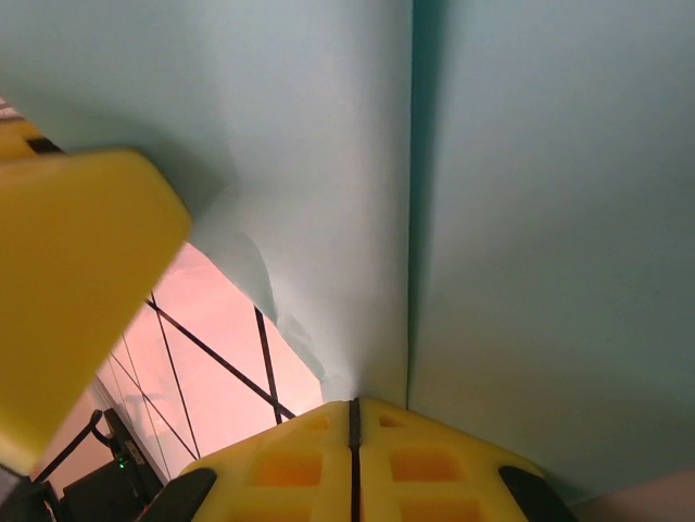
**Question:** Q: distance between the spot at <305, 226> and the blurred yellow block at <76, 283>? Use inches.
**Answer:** 1.5 inches

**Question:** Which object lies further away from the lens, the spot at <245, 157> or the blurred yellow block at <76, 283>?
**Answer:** the spot at <245, 157>

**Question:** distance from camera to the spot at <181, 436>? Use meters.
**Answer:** 0.256 meters

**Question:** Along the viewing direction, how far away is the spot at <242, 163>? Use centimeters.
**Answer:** 8.0 centimeters

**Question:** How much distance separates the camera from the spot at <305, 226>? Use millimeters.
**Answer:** 80 millimeters

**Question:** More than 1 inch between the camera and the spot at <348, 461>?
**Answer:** yes

